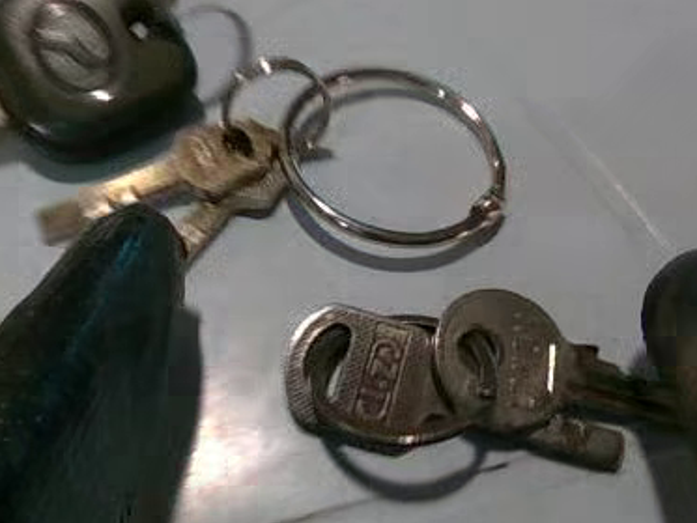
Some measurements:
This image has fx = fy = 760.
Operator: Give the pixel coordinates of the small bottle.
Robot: No small bottle in view, so I can't say.
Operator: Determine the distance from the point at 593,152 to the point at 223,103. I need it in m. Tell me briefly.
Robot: Roughly 0.068 meters.
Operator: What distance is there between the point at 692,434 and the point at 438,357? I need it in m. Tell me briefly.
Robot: I'd say 0.033 meters.
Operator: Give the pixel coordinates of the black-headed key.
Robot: 81,51
